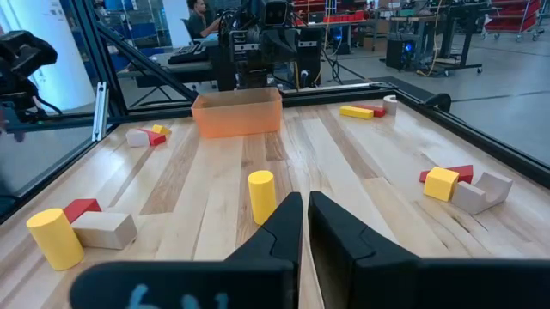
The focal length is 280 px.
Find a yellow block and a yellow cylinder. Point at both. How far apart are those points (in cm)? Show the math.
Yellow block: at (442, 178), depth ≈ 34.7 cm
Yellow cylinder: at (48, 224), depth ≈ 26.9 cm
Gap in the image plane ≈ 43.2 cm
Depth gap = 34.7 - 26.9 = 7.8 cm
Total distance = √(gap in the image plane² + depth gap²) = √(43.2² + 7.8²) = 43.9 cm
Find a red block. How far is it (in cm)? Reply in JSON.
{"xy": [81, 206], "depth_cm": 34.2}
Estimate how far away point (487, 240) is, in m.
0.29
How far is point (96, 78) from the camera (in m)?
0.66
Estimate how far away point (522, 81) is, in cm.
392.3
